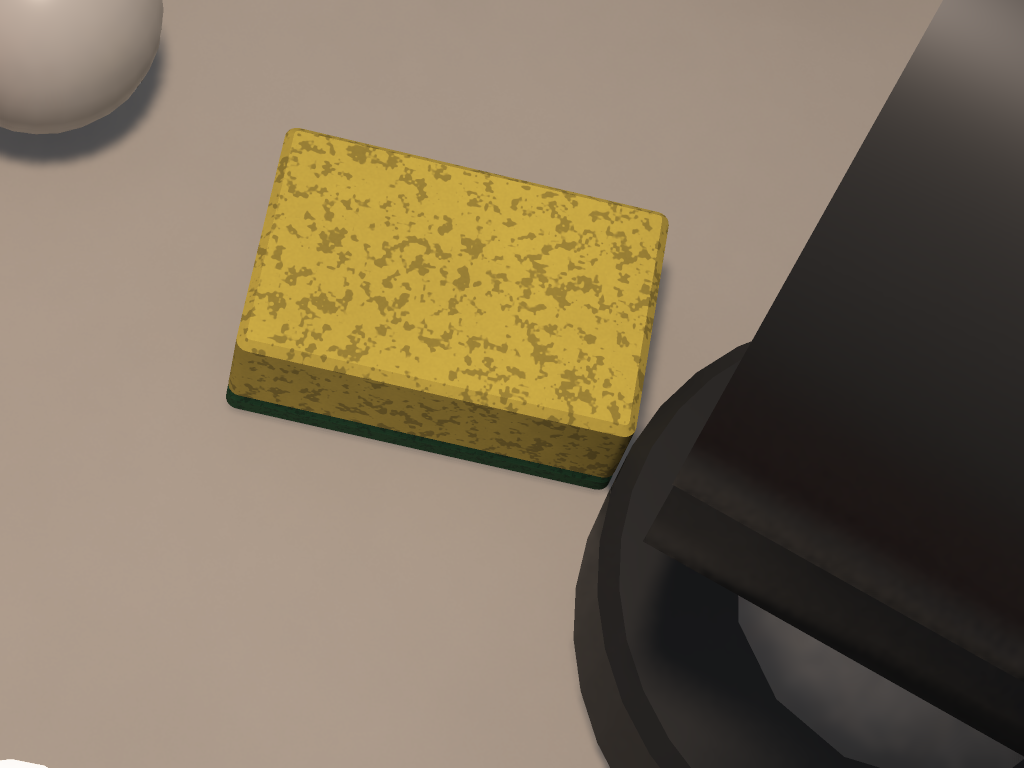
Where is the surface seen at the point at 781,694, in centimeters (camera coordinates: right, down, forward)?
(5.7, 6.6, 58.1)

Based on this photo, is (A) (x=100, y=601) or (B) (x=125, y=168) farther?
(B) (x=125, y=168)

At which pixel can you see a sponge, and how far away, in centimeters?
(449, 310), 61.4 centimeters

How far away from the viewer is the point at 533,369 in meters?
0.611

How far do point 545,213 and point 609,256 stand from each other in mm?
18

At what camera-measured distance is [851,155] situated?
69.0 cm

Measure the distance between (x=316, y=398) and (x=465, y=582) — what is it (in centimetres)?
5.4

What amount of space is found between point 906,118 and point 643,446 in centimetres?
30.9

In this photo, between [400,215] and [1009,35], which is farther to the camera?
[400,215]

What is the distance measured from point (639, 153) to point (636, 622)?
0.469 ft

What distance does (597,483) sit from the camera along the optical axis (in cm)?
63.3

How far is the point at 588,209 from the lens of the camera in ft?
2.072

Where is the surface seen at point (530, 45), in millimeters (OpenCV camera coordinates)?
(5, -85, 688)

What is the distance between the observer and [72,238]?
642 mm

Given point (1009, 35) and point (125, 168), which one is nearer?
point (1009, 35)

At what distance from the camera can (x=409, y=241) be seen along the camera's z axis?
620 mm

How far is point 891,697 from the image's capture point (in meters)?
0.549

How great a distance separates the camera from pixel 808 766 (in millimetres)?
578
